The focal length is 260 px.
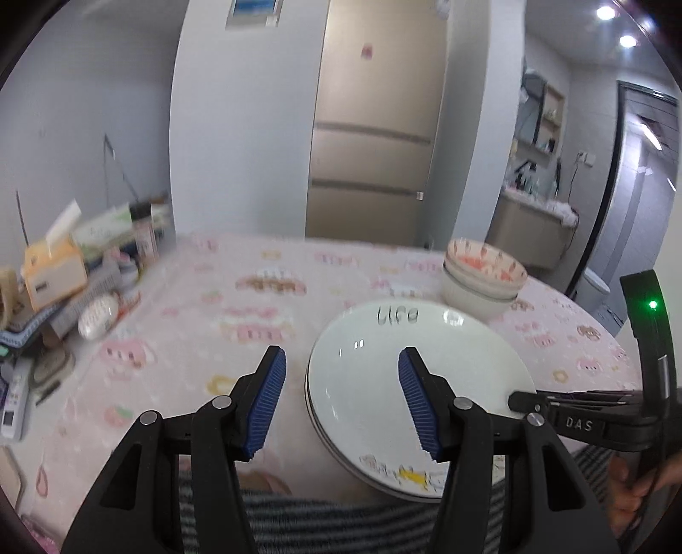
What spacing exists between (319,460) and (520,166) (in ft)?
6.646

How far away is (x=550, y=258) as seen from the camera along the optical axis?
1431mm

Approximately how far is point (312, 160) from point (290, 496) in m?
1.050

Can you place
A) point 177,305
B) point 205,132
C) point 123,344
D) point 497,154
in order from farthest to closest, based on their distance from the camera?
point 205,132, point 497,154, point 177,305, point 123,344

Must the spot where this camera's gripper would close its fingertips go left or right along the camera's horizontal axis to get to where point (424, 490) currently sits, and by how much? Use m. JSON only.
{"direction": "right", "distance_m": 0.051}

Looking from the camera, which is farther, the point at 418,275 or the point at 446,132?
the point at 446,132

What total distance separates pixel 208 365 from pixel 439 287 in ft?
1.153

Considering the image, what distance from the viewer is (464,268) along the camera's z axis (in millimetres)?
287

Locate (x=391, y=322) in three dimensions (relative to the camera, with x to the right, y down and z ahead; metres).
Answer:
(0.055, 0.040, 0.269)

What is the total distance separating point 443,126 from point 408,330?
60.12 inches

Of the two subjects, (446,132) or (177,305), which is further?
(446,132)

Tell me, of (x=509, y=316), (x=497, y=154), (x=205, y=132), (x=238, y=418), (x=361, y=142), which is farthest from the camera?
(x=205, y=132)

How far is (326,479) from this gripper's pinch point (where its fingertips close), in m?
0.111

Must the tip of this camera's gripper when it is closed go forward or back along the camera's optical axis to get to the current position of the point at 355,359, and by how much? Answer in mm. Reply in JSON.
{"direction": "forward", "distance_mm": 104}

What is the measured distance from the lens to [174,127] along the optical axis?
1.156 metres

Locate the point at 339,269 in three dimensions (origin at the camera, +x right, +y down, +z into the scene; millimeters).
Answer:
(1, -25, 415)

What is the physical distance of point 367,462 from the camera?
138 millimetres

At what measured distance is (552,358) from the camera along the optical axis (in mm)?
279

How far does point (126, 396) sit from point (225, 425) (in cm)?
20.5

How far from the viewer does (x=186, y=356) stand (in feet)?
0.746

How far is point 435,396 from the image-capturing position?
0.079m

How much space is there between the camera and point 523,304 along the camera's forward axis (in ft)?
1.302

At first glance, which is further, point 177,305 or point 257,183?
point 257,183

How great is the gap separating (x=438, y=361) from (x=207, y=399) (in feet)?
0.751

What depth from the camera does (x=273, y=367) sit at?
9.8 cm

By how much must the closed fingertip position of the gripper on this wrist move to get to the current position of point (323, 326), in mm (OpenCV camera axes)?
(-18, 13, 167)

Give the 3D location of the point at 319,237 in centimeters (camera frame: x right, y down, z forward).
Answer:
(-8.7, -20.9, 115.3)
